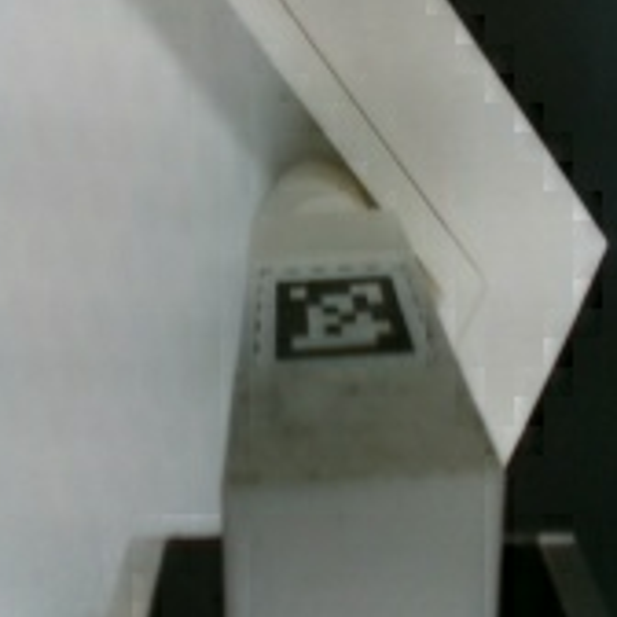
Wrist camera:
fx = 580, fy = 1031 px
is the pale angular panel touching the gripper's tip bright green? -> no, it's off-white
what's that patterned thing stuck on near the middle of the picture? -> a black-and-white fiducial marker
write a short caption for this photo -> A pale gripper reaches toward a white angular object beside a dark area.
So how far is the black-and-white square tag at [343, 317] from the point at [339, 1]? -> Approximately 5.0 centimeters.
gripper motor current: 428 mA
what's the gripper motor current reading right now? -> the gripper motor current is 428 mA.
